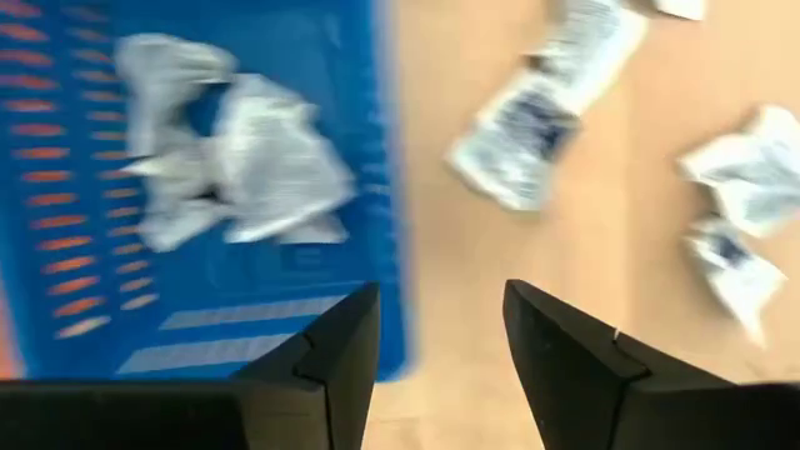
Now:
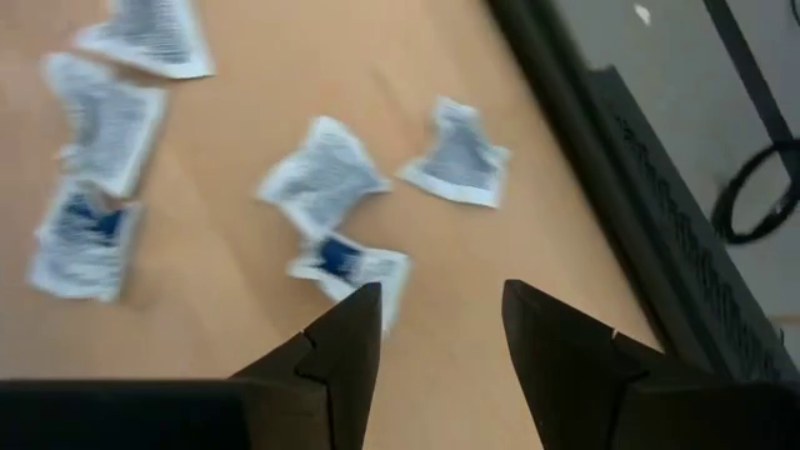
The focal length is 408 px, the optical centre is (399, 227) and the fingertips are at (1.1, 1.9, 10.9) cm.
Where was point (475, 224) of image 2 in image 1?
out of view
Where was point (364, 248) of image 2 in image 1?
[754, 255]
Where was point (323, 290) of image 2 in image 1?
[708, 275]
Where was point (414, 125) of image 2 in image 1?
out of view
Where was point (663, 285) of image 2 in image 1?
out of view
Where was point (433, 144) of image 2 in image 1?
out of view
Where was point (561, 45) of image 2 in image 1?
out of view
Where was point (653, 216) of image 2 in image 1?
out of view
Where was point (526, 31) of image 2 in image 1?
out of view
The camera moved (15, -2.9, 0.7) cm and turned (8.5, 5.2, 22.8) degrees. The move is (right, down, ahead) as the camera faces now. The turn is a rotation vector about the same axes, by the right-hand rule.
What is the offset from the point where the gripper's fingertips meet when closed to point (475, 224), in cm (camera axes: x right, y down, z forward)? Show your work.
Same point in image 1: out of view, so can't triangulate
Depth by eye ≈ 18.9 cm
Right of the camera = (x - centre x) × depth / focal length = (475 - 399) × 18.9 / 408 = 3.5 cm
Down from the camera = (y - centre y) × depth / focal length = (224 - 227) × 18.9 / 408 = -0.1 cm
From the fingertips = (right, down, depth) - fingertips = (3.5, -0.1, 18.9) - (1.1, 1.9, 10.9) = (2.4, -2.0, 8.0) cm
Between the fingers? no
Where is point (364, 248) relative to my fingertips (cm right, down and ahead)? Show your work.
Same point in image 1: (754, 255)
Lens distortion: small
With the camera's turn undone = (754, 255) rotated by (-8.5, -5.2, -22.8) degrees = (689, 187)
Parallax in x = 689 - 364 = 325 px
Pixels from centre = 689 - 399 = 290 px
Depth = (focal length × move right - pixels from centre × move ahead) / parallax = (408 × 15 - 290 × 0.7) / 325 = (6120 - 203) / 325 = 5917 / 325 = 18.2 cm
Right of the camera = (x - centre x) × depth / focal length = (364 - 399) × 18.2 / 408 = -1.6 cm
Down from the camera = (y - centre y) × depth / focal length = (248 - 227) × 18.2 / 408 = 0.9 cm
From the fingertips = (right, down, depth) - fingertips = (-1.6, 0.9, 18.2) - (1.1, 1.9, 10.9) = (-2.7, -1.0, 7.3) cm
Between the fingers? no
